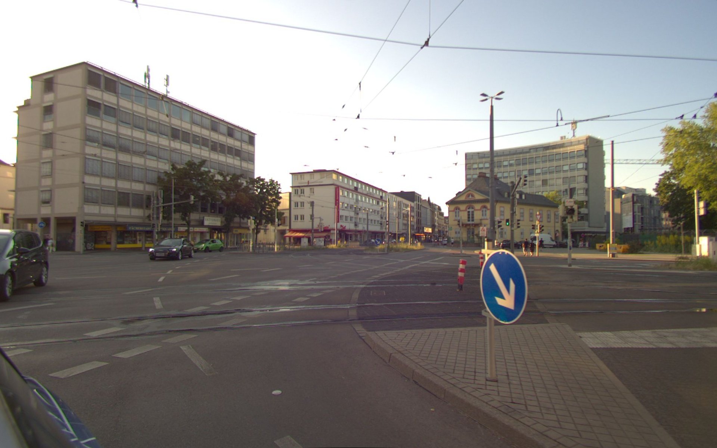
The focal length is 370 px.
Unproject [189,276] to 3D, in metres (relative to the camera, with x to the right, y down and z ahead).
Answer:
(-6.03, 1.91, 13.73)

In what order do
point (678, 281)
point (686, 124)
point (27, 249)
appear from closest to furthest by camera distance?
1. point (27, 249)
2. point (678, 281)
3. point (686, 124)

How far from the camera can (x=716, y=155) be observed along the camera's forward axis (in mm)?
55269

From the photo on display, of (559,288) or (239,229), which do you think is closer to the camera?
(559,288)

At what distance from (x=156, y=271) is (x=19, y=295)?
7.07 metres

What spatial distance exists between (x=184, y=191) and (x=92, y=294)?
151 ft

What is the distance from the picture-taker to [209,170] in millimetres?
56123

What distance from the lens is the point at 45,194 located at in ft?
135

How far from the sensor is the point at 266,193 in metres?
60.7

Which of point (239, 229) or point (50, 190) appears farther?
point (239, 229)

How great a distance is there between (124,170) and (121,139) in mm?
3430

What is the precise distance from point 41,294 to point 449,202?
74.1m

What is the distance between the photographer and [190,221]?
5252cm

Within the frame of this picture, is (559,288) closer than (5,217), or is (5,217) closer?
(559,288)

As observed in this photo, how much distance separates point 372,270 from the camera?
54.3ft

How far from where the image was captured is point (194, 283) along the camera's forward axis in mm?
11569

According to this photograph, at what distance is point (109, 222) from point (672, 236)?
225ft

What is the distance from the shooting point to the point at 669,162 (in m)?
58.9

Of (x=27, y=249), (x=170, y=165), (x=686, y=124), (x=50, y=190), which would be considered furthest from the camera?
(x=686, y=124)

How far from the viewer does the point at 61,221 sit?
4577cm

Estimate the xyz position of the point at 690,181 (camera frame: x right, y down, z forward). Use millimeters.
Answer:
(51845, -6149, 57194)

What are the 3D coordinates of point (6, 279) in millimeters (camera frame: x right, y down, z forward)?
(-8031, 1266, 8631)

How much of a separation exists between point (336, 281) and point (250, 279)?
2.96m
